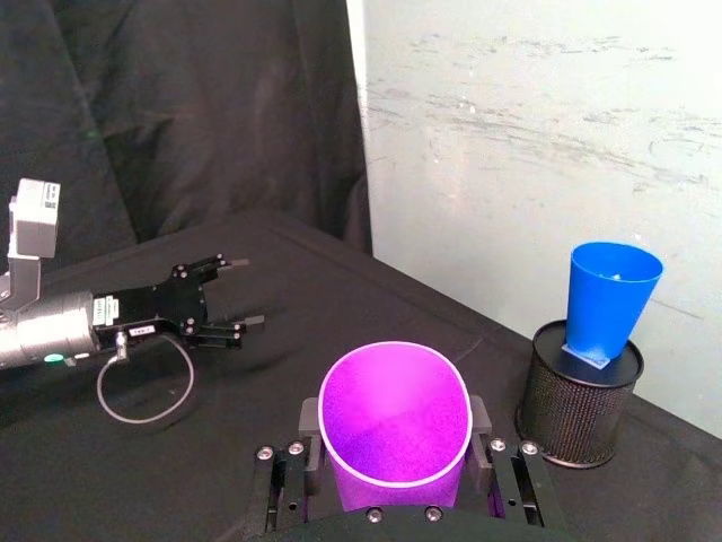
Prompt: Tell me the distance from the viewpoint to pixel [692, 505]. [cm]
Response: roughly 34.7 centimetres

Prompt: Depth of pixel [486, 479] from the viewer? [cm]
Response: roughly 13.8 centimetres

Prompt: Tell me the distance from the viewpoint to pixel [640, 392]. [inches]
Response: roughly 28.5 inches

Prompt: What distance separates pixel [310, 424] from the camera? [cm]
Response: roughly 14.9 centimetres

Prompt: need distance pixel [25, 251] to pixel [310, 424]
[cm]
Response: roughly 27.7 centimetres

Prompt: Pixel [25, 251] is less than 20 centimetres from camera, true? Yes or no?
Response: no

